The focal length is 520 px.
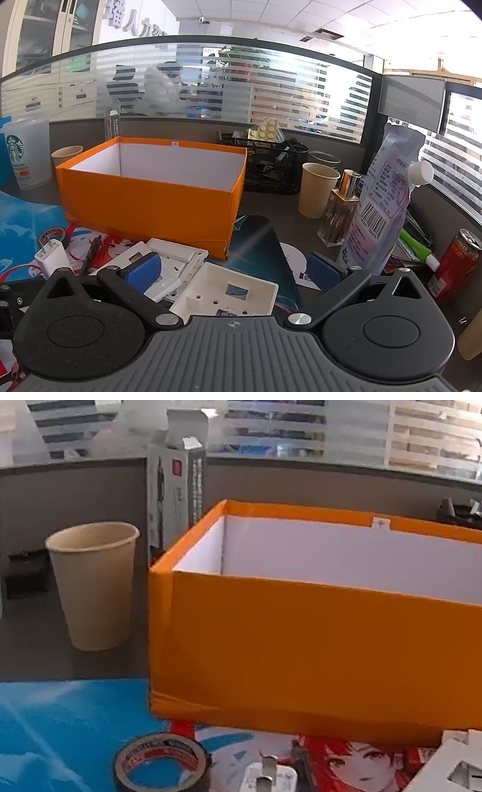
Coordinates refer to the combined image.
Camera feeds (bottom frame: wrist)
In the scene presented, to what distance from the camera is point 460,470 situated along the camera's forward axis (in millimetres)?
558

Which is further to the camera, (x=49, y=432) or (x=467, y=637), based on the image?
(x=49, y=432)

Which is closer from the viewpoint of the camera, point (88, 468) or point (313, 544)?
point (313, 544)

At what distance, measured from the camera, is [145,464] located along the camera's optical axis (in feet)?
1.876

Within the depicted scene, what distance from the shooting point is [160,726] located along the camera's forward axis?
0.334 m

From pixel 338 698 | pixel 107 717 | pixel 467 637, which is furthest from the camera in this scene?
pixel 107 717

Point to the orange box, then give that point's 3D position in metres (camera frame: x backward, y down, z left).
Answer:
[378, 632], at (-0.292, 0.020, -0.079)

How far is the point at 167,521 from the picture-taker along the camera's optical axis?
21.77 inches

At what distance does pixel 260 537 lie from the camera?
1.591 feet

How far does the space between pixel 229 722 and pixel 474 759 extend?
156mm

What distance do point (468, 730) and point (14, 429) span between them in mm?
579

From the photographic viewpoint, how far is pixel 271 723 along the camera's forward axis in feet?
1.069

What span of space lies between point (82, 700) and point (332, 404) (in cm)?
39.9

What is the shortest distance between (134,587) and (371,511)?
0.276 m

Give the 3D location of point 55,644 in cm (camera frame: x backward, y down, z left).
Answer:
(-44.4, 3.6, 16.5)

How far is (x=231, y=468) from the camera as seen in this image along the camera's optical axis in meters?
0.576

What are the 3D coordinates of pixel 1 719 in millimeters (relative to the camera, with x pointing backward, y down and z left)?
(-338, 78, 173)

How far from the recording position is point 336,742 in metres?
0.317
